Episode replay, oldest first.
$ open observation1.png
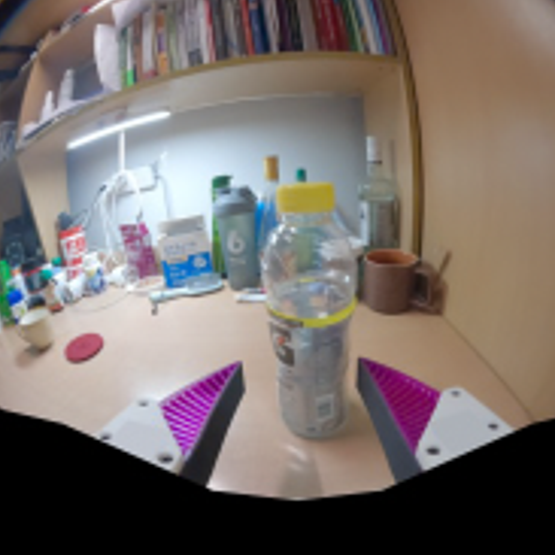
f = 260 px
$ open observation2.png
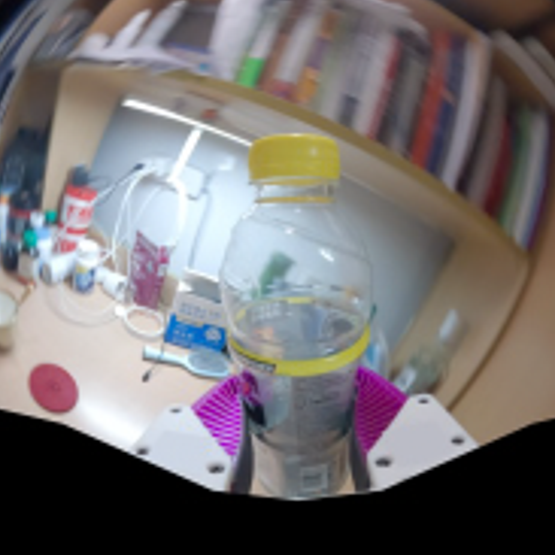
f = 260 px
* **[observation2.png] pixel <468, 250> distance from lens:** 19.9 inches
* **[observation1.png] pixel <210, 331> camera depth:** 17.5 inches
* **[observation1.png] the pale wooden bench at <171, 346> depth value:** 15.8 inches
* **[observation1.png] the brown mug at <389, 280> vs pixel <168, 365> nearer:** Pixel <168, 365>
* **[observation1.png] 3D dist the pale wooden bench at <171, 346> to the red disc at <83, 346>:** 7.5 inches
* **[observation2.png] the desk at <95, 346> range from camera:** 15.2 inches
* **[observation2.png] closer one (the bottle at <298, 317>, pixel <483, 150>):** The bottle at <298, 317>
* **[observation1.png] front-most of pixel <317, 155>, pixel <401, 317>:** Pixel <401, 317>
